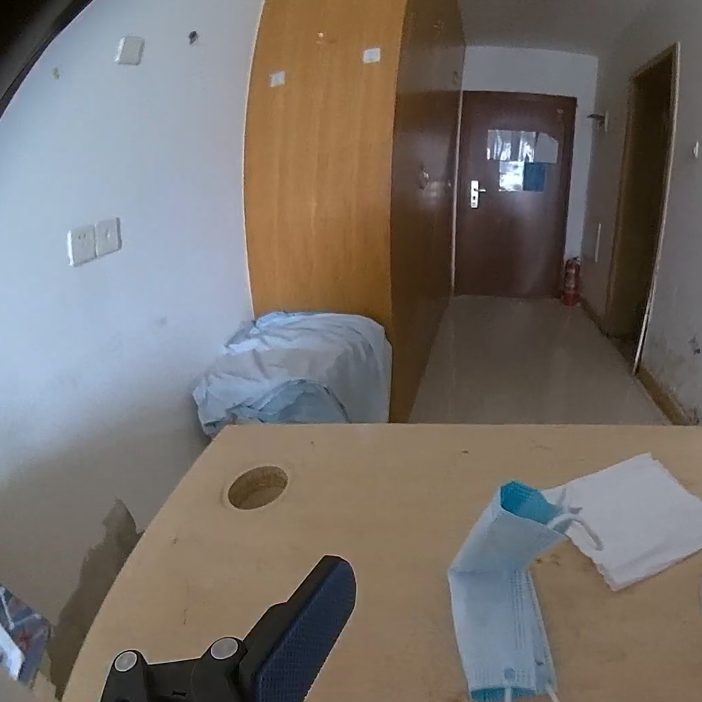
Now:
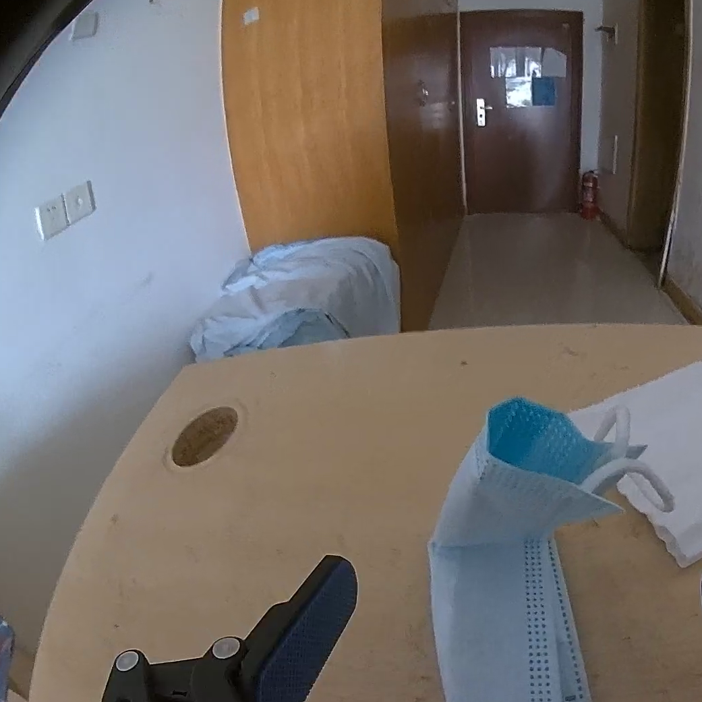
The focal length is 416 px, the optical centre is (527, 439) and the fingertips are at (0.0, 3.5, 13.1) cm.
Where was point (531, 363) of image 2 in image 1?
[515, 454]
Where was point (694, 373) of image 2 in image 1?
[635, 464]
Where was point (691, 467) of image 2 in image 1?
[625, 527]
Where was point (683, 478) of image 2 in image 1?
[617, 534]
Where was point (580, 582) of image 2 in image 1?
[546, 597]
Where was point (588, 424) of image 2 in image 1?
[552, 496]
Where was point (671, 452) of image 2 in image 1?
[611, 518]
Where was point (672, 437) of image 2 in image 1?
[613, 508]
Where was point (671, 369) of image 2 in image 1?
[617, 461]
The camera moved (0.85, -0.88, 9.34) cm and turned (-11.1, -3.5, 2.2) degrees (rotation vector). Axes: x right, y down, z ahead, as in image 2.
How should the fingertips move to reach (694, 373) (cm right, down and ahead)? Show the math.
In image 1: (635, 464)
Lens distortion: too large to triangulate
Depth by eye ≈ 23.4 cm
Right of the camera ≈ 10.0 cm
Down from the camera ≈ -3.9 cm
Offset = (right, down, depth) - fingertips = (10.0, -3.9, 23.4) - (0.0, 3.5, 13.1) = (10.0, -7.4, 10.3) cm
Between the fingers? no
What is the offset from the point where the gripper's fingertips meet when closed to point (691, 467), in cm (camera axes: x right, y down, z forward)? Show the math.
In image 1: (625, 527)
Lens distortion: too large to triangulate
Depth by eye ≈ 18.4 cm
Right of the camera ≈ 7.7 cm
Down from the camera ≈ 1.3 cm
Offset = (right, down, depth) - fingertips = (7.7, 1.3, 18.4) - (0.0, 3.5, 13.1) = (7.7, -2.2, 5.3) cm
Between the fingers? no
